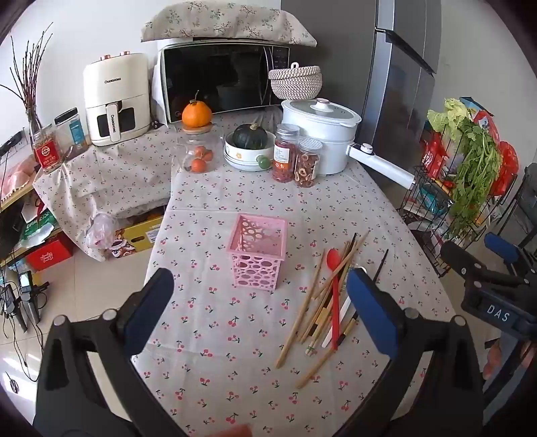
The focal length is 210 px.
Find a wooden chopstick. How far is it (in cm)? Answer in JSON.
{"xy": [291, 335], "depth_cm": 25.9}
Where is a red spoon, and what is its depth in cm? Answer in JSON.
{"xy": [332, 257], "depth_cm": 35.7}
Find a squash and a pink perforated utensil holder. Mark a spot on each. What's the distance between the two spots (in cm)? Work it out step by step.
Squash: pixel (252, 137), depth ≈ 53.6 cm
Pink perforated utensil holder: pixel (256, 246), depth ≈ 34.9 cm
Gap in the image plane ≈ 26.1 cm
Depth gap = 53.6 − 34.9 = 18.7 cm
Total distance = √(gap in the image plane² + depth gap²) = √(26.1² + 18.7²) = 32.1 cm
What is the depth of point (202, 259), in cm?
36.0
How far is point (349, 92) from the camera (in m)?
0.646
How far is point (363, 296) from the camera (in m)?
0.086
